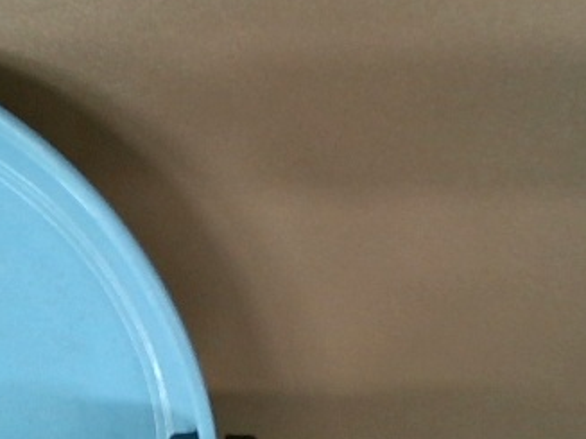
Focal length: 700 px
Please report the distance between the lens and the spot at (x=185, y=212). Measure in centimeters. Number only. 15.9
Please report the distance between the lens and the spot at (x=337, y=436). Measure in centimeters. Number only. 17.3
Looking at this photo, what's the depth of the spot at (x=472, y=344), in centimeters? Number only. 16.6
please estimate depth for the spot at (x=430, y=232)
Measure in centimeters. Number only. 15.9
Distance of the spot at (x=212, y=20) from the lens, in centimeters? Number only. 14.8
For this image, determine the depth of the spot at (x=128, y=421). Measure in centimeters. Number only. 16.1
